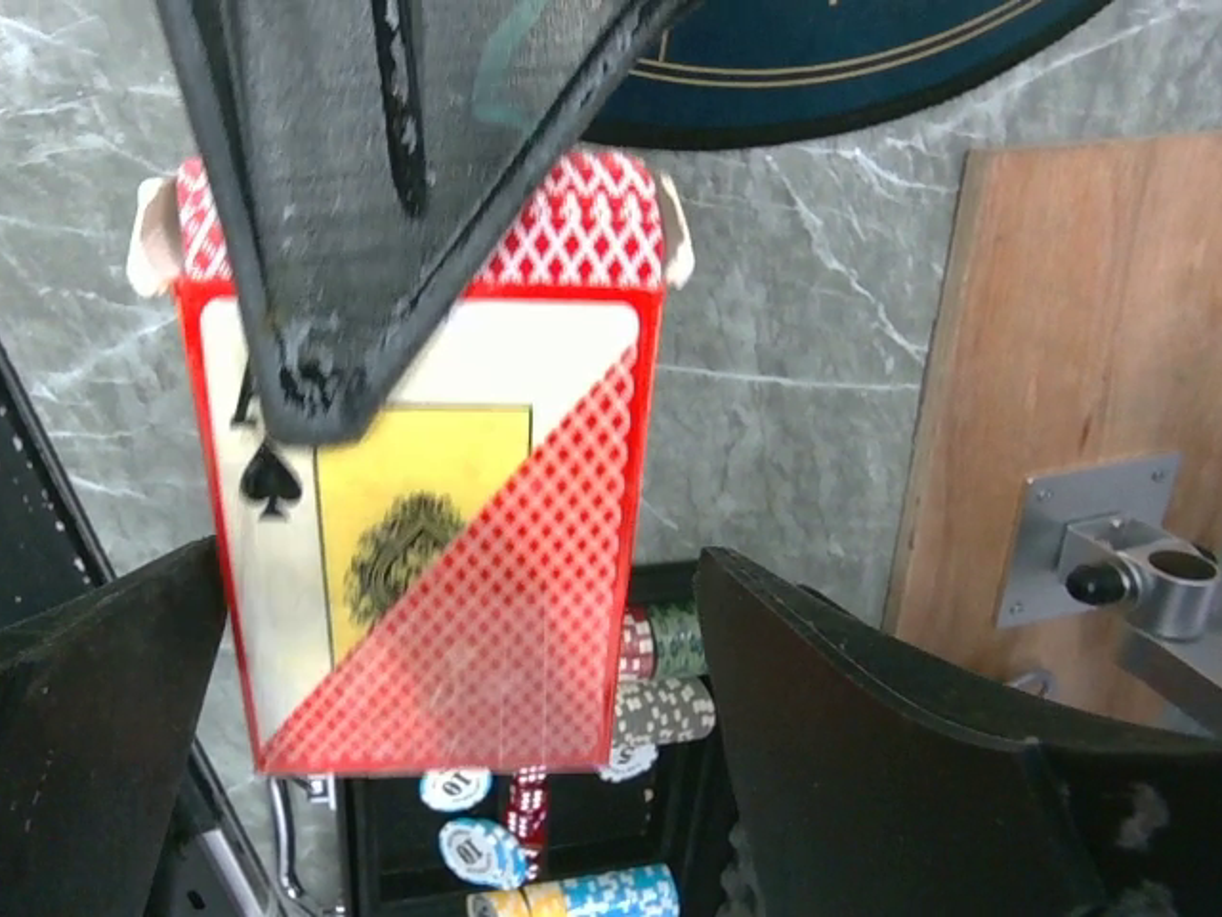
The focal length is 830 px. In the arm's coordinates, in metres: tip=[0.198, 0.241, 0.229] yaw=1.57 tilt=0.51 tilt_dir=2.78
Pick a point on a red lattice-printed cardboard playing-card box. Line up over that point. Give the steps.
Red lattice-printed cardboard playing-card box: pixel (426, 543)
Where the gripper would land: (458, 558)
Error right in the image ≈ -0.008 m
Error up in the image ≈ 0.014 m
Image right, in the arm's axes = (cos(yaw), sin(yaw)) = (cos(1.57), sin(1.57)) = (0.001, 1.000)
Image up, in the arm's axes = (-sin(yaw), cos(yaw)) = (-1.000, 0.001)
Move = error right × image right + error up × image up = -0.008 × (0.001, 1.000) + 0.014 × (-1.000, 0.001) = (-0.014, -0.008) m
Goal = tip + move = (0.198, 0.241) + (-0.014, -0.008) = (0.184, 0.233) m
Length of the move = √((-0.014)² + (-0.008)²) = 0.016 m
Lined up already (within 0.02 m)? 0.016 < 0.02, so yes
